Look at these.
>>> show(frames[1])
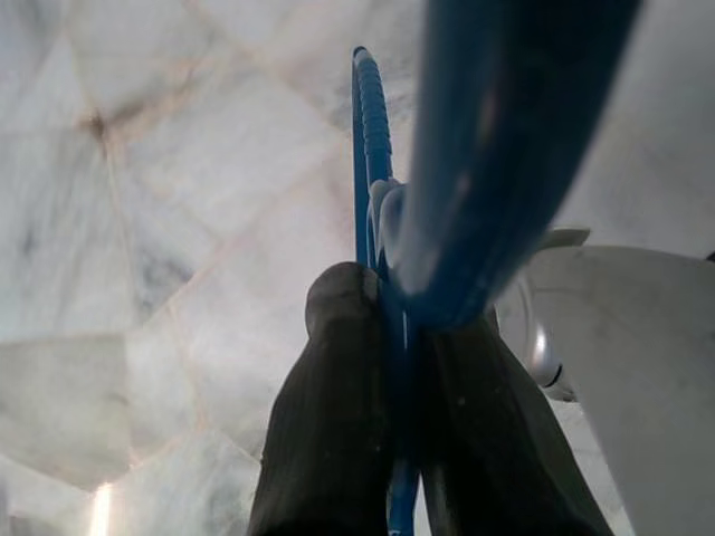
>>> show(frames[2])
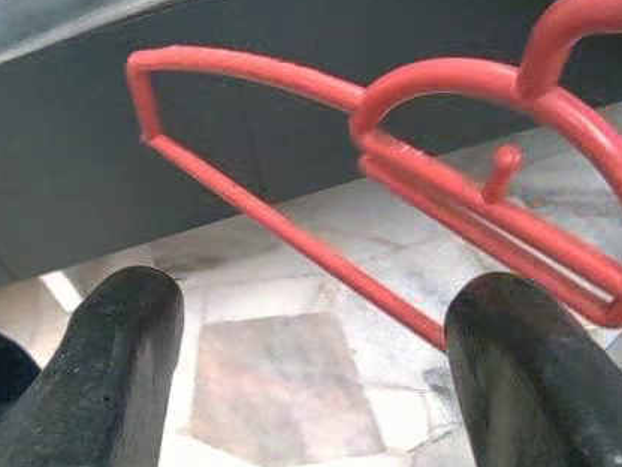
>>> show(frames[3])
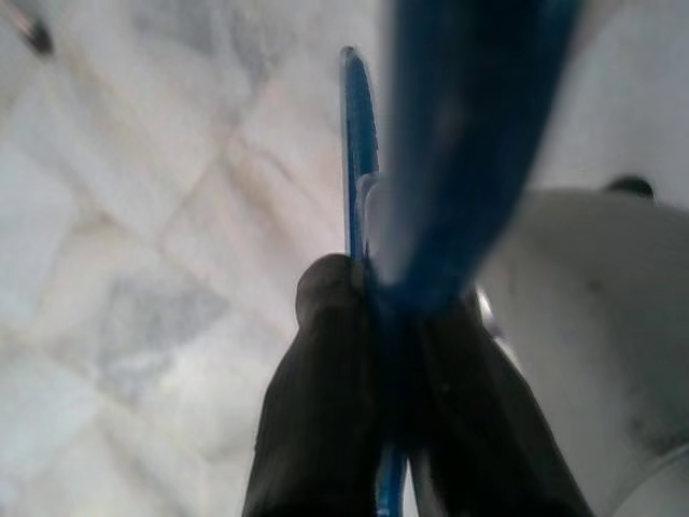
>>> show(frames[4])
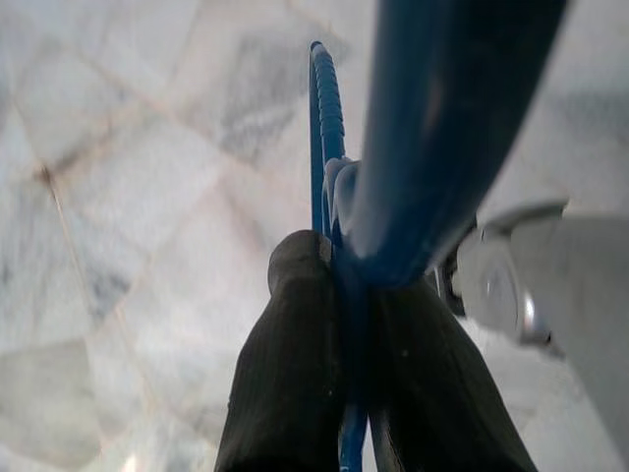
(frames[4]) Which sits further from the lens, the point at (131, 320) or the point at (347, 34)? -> the point at (131, 320)
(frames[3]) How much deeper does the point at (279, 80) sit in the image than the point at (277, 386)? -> around 51.1 centimeters
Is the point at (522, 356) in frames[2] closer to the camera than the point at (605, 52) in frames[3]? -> yes
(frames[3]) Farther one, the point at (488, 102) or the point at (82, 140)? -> the point at (82, 140)
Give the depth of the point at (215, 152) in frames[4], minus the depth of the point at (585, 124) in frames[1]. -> 59.7 centimeters
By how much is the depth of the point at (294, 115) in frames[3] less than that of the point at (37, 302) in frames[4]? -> 17.5 centimeters
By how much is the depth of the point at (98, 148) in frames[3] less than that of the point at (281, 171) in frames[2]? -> 19.0 centimeters
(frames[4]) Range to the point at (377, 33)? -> around 6.4 centimeters
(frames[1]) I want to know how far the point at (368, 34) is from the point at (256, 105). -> around 17.2 centimeters
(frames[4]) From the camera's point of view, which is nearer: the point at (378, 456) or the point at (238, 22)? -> the point at (378, 456)
